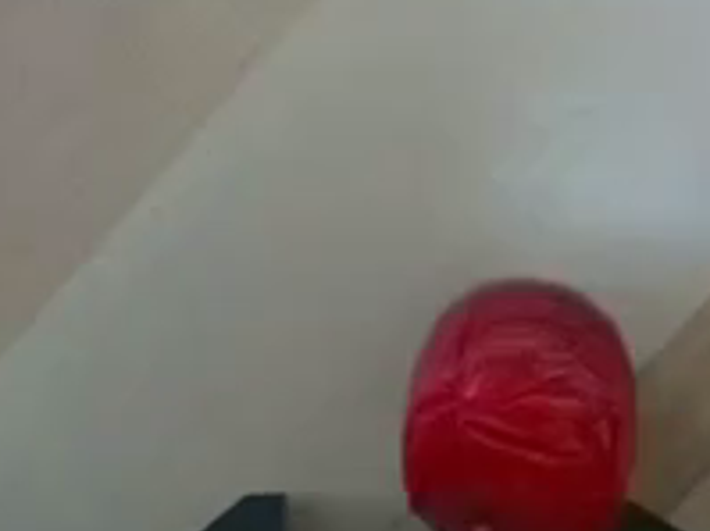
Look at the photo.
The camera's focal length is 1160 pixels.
the small red cherry at pixel (x=526, y=418) range from camera: 92 mm
Euclidean distance the spot at pixel (x=201, y=326) to the small red cherry at pixel (x=526, y=418): 32 mm
the spot at pixel (x=201, y=326) z-depth: 107 mm
distance from camera to the spot at pixel (x=37, y=443): 108 mm
range to the spot at pixel (x=465, y=425): 93 mm
range to the spot at pixel (x=362, y=33): 103 mm
